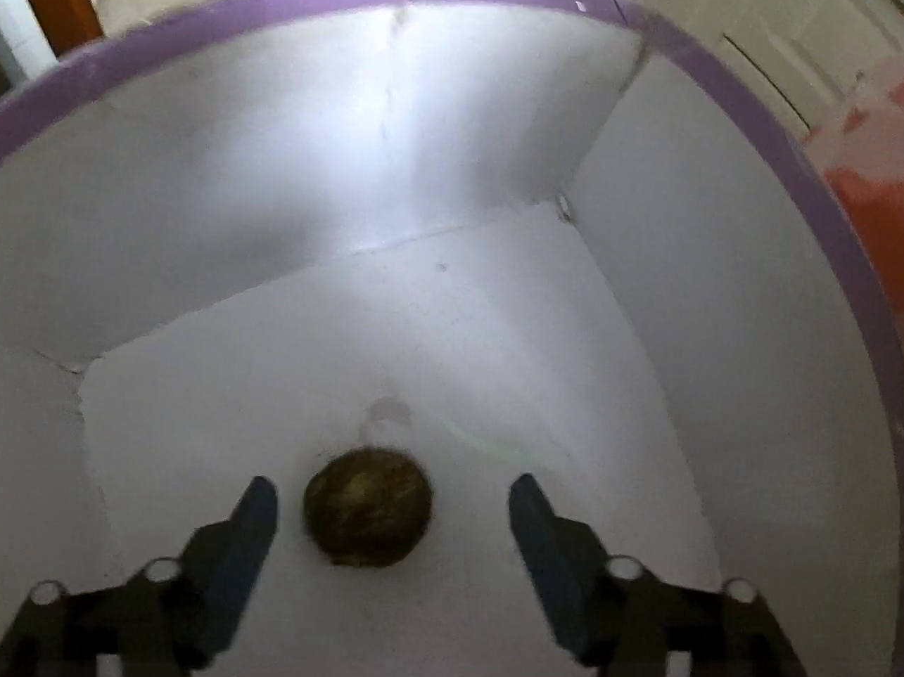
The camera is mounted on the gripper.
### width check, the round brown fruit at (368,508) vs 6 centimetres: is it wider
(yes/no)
No

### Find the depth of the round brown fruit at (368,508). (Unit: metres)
0.140 metres

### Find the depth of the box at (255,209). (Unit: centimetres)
13.8 centimetres

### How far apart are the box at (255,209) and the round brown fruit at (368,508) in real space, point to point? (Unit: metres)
0.110 metres

